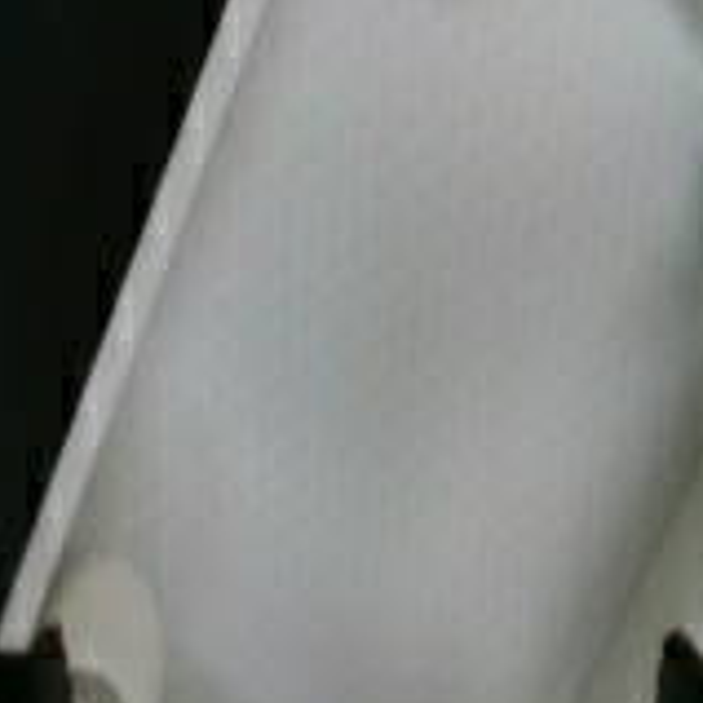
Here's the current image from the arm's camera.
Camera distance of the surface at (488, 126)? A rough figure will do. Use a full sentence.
The surface at (488, 126) appears at a camera distance of 0.18 m.

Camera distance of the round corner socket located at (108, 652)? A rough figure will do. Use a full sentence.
The round corner socket located at (108, 652) appears at a camera distance of 0.17 m.

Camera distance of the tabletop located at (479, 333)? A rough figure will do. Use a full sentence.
The tabletop located at (479, 333) appears at a camera distance of 0.19 m.

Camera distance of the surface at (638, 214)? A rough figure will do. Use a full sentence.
The surface at (638, 214) appears at a camera distance of 0.19 m.

